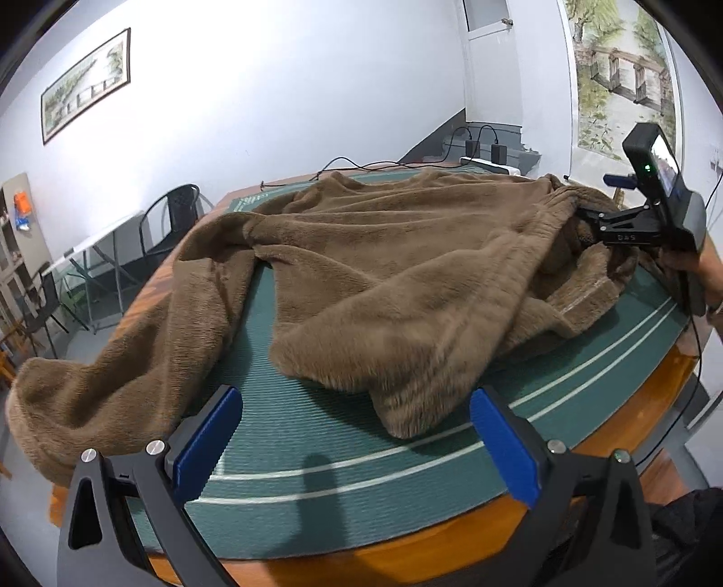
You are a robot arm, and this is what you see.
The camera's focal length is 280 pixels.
Prompt: the point at (406, 209) or the point at (383, 109) nearer to camera
Answer in a sentence.
Response: The point at (406, 209) is closer to the camera.

Prompt: the point at (437, 149) or the point at (570, 159) nearer to camera
Answer in a sentence.
Response: The point at (570, 159) is closer to the camera.

Prompt: the point at (358, 123) or the point at (578, 414) nearer to camera
Answer in a sentence.
Response: The point at (578, 414) is closer to the camera.

Prompt: What's the depth to the point at (313, 423)? Answer in a sentence.
Response: I'd estimate 153 millimeters.

